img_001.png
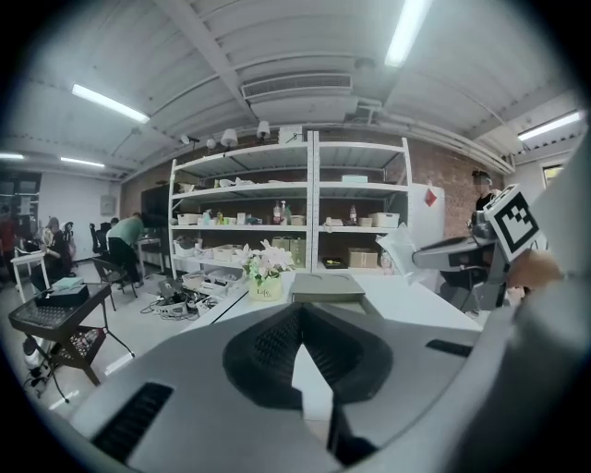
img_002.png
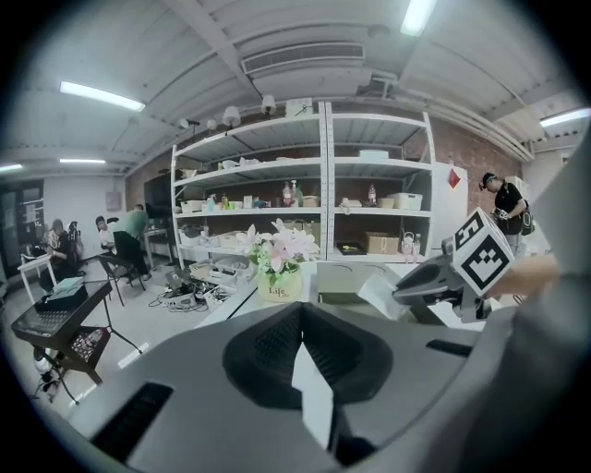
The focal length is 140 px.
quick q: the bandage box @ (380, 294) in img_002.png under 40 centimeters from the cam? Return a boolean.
true
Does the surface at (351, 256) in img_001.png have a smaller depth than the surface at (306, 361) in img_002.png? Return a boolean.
false
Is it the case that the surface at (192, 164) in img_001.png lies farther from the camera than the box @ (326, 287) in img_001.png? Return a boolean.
true
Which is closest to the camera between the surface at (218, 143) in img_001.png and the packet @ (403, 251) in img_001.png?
the packet @ (403, 251) in img_001.png
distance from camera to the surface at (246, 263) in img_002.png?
166 centimeters
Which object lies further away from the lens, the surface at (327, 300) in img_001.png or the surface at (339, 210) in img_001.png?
the surface at (339, 210) in img_001.png
